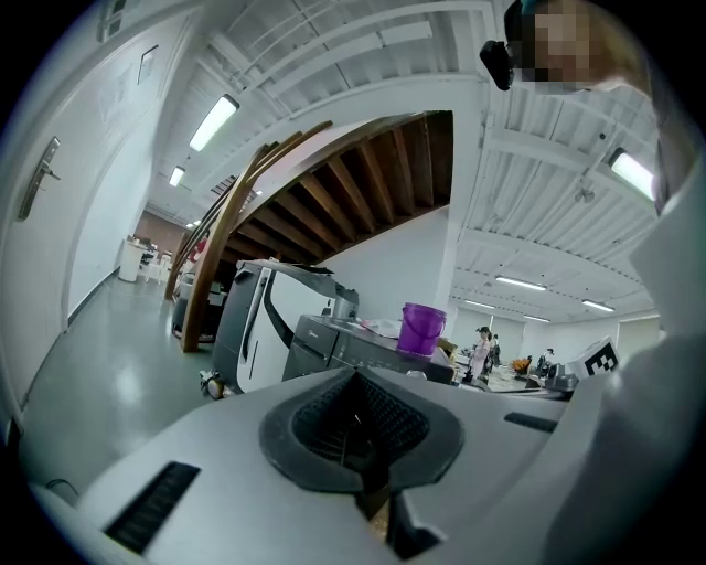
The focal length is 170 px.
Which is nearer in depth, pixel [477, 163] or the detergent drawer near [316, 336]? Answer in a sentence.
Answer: The detergent drawer near [316, 336] is in front.
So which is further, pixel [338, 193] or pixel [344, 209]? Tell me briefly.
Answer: Pixel [344, 209], by depth.
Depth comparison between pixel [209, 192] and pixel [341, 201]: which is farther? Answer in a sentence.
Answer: I think pixel [209, 192].
